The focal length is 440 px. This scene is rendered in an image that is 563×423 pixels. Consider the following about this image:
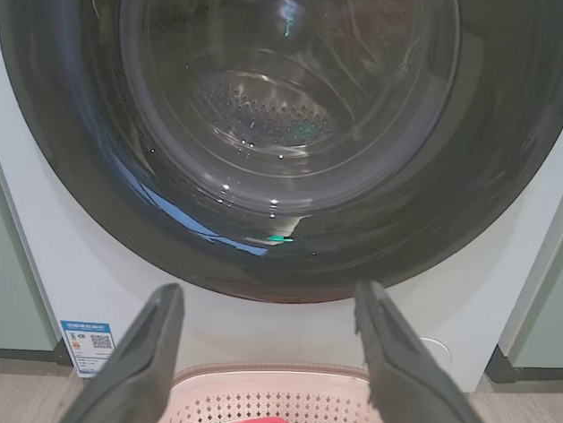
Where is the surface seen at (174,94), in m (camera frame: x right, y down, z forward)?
(-0.107, -0.116, 0.450)

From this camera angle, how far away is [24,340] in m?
0.613

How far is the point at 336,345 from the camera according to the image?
1.959 ft

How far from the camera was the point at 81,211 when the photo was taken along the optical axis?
496 mm

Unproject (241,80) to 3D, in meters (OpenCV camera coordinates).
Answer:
(-0.040, -0.129, 0.444)

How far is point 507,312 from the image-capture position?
0.557 metres

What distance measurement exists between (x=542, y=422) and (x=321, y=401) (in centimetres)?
36.6

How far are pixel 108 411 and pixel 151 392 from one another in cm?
1.1

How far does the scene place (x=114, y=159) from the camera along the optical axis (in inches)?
17.38

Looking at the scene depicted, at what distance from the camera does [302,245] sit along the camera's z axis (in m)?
0.471

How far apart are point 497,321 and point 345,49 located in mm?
395

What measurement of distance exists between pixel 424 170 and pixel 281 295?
20.3cm

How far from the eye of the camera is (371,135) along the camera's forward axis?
45.9cm

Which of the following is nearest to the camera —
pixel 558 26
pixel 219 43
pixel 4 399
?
pixel 558 26

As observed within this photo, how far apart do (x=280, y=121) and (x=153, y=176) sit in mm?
143

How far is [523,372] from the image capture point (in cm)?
64.5

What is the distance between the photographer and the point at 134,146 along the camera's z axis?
45.0cm

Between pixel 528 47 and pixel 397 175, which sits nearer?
pixel 528 47

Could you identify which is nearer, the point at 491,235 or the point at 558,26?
the point at 558,26

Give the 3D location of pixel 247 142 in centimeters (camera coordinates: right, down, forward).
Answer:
(-3.7, -7.3, 47.6)

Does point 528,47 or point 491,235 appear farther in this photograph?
point 491,235

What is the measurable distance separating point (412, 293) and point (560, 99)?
0.270 m

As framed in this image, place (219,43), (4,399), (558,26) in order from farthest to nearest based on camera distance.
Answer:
(4,399) → (219,43) → (558,26)
